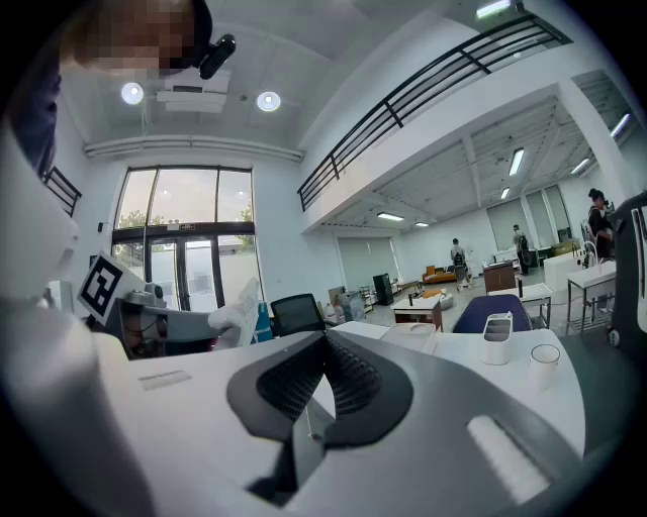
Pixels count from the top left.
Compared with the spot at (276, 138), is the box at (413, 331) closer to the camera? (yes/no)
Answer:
yes
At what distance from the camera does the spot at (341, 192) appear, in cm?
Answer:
around 265 cm
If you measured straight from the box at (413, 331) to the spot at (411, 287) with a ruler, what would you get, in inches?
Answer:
around 234 in
